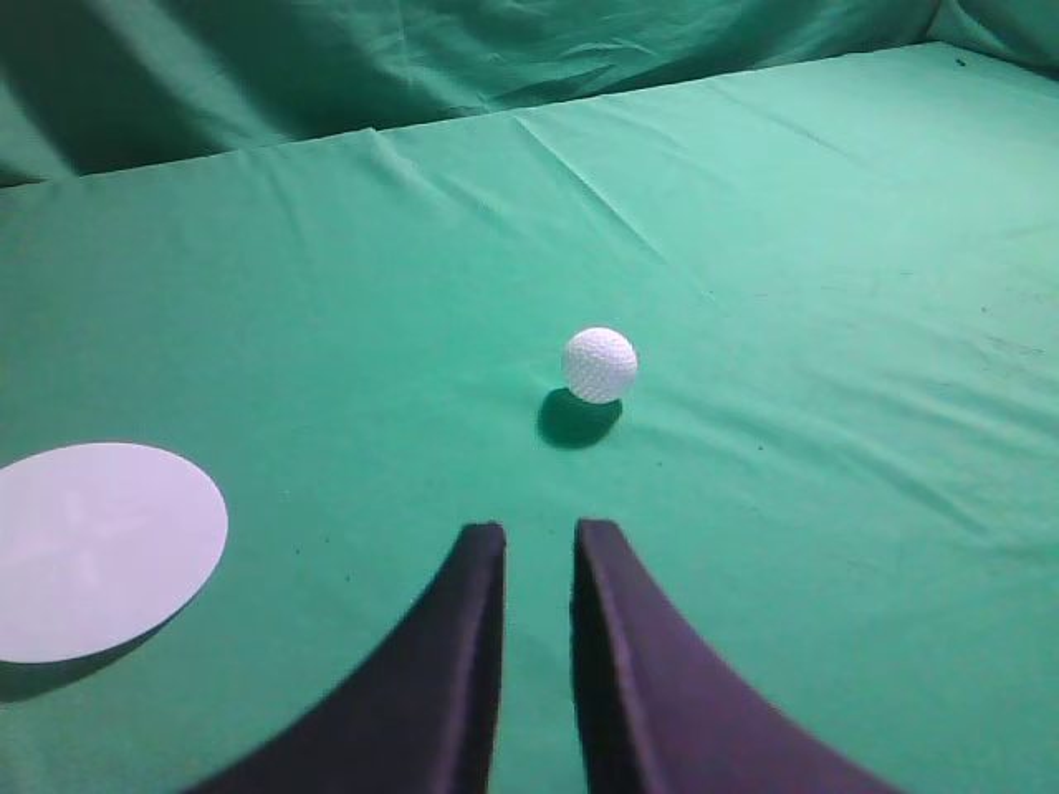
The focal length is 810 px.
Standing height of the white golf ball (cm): 3.8
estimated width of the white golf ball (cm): 3.8
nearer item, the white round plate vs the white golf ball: white round plate
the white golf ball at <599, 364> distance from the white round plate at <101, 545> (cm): 23.9
